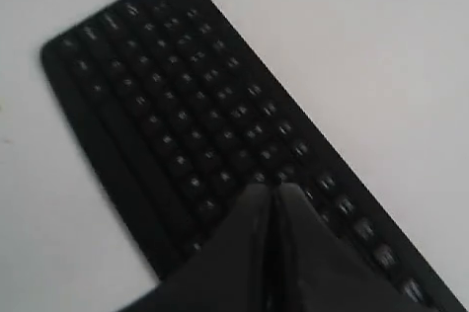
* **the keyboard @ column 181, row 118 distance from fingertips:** 9.5 in
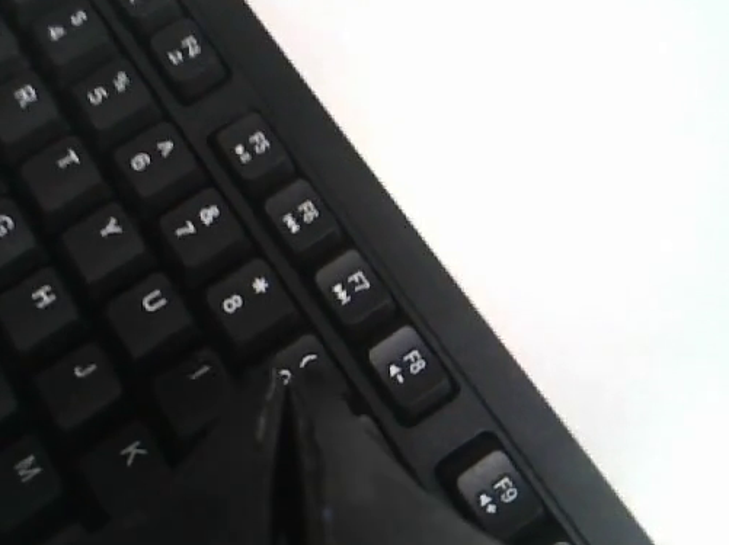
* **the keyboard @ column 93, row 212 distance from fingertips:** 2.7 in
